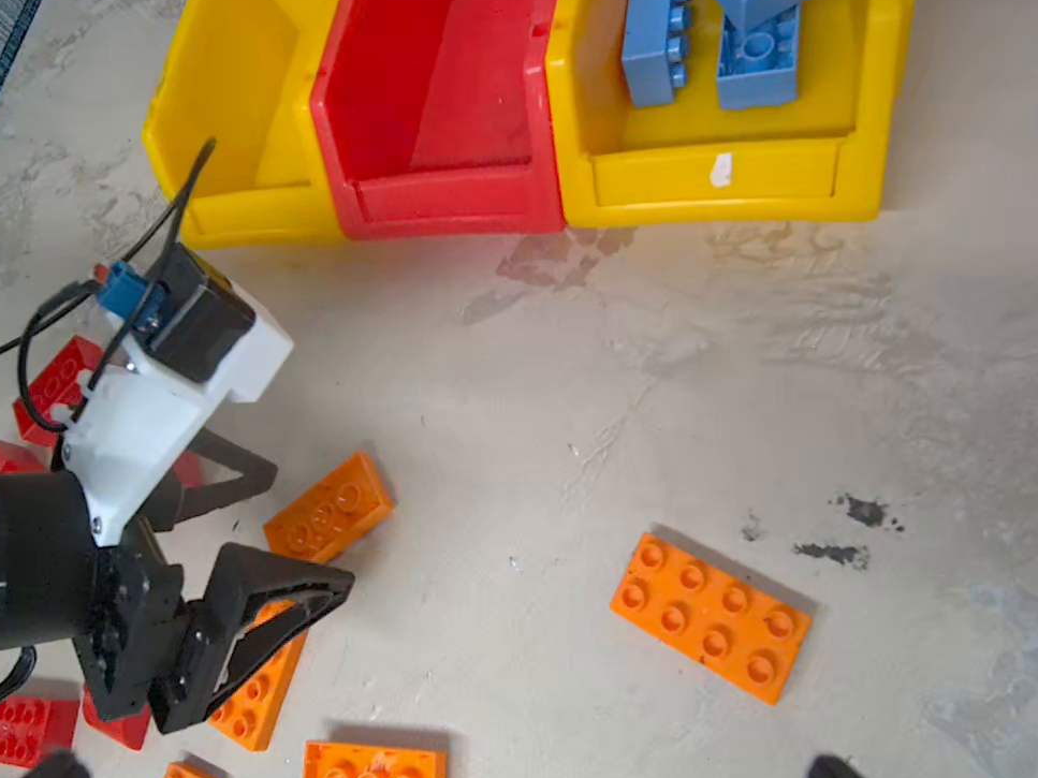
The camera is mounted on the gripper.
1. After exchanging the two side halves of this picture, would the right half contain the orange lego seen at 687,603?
no
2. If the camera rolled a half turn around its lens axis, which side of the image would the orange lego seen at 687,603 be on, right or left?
left
